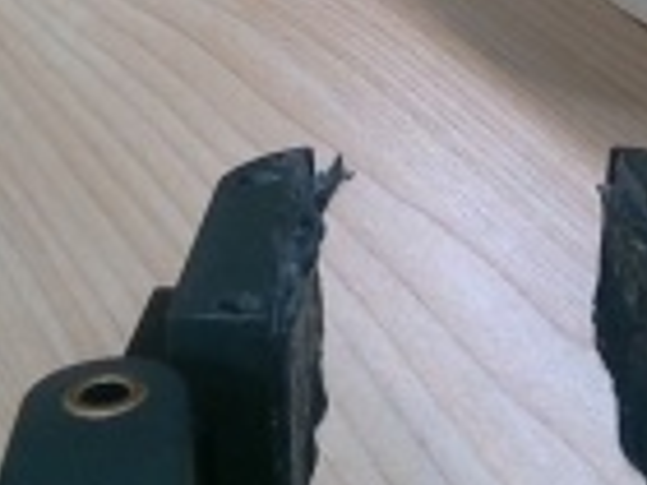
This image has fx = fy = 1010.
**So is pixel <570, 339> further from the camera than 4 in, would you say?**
yes

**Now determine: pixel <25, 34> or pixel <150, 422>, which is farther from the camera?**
pixel <25, 34>

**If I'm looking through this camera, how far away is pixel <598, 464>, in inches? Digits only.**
6.6

